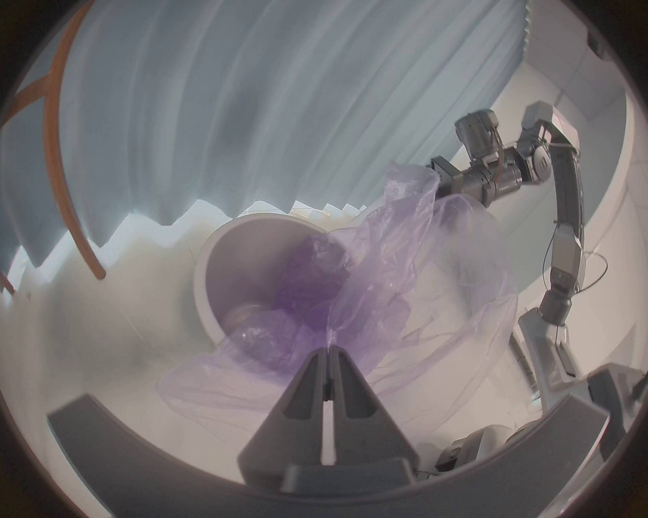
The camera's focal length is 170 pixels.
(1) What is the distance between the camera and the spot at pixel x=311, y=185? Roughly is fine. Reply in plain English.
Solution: Estimated at 692mm.
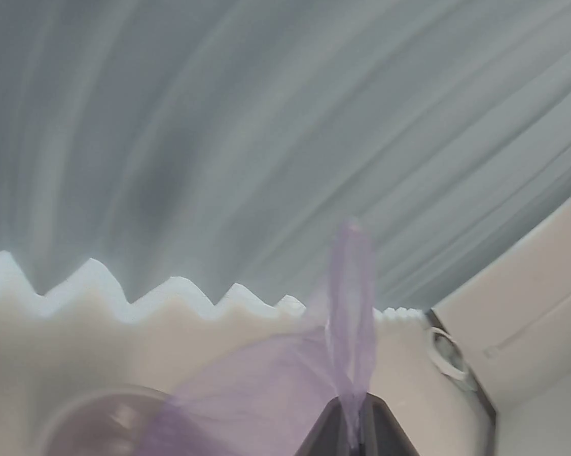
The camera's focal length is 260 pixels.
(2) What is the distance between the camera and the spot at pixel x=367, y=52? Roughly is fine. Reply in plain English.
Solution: Estimated at 397mm.
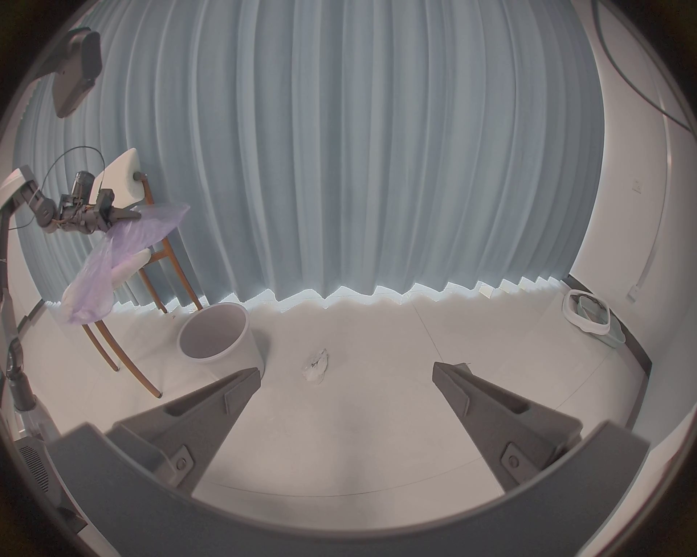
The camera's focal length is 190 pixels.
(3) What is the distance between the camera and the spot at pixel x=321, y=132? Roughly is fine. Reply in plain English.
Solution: Estimated at 499mm.
